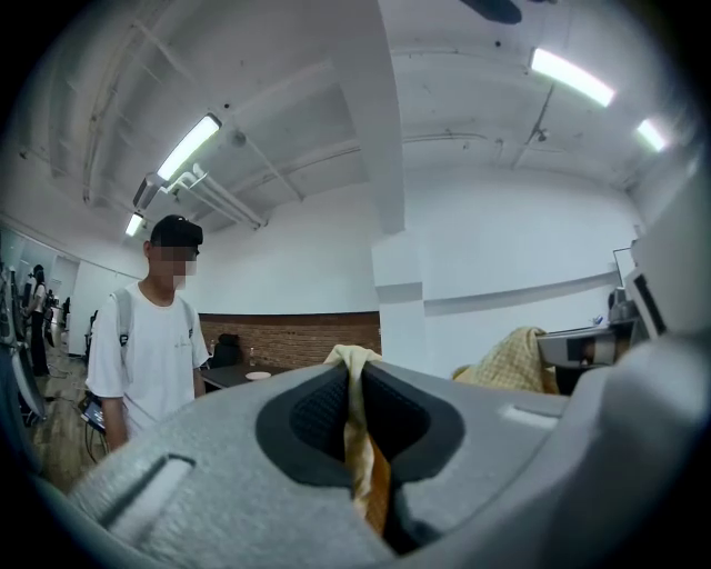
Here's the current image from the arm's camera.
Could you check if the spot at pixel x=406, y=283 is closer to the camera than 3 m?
yes
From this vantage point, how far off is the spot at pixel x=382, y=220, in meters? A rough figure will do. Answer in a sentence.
The spot at pixel x=382, y=220 sits 1.4 m from the camera.
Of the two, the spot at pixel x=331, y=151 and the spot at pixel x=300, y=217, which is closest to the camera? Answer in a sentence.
Measured from the camera, the closer of the spot at pixel x=331, y=151 and the spot at pixel x=300, y=217 is the spot at pixel x=331, y=151.
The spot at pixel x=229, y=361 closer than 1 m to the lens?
no
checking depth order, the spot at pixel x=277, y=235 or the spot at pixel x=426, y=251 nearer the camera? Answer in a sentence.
In the depth comparison of the spot at pixel x=277, y=235 and the spot at pixel x=426, y=251, the closer one is the spot at pixel x=426, y=251.
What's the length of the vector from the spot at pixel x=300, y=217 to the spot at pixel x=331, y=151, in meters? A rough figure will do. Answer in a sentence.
In the real scene, the spot at pixel x=300, y=217 and the spot at pixel x=331, y=151 are separated by 0.9 m, point to point.
